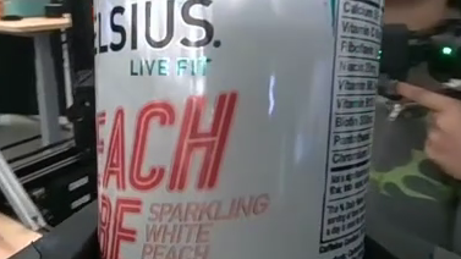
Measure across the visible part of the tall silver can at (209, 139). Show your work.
Actual size ≈ 4.9 cm
Endpoints: (98, 139), (371, 139)
Apparent size = 371 - 98 = 273 px
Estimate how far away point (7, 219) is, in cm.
60.3
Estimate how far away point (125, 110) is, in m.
0.068
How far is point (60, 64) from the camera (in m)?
2.520
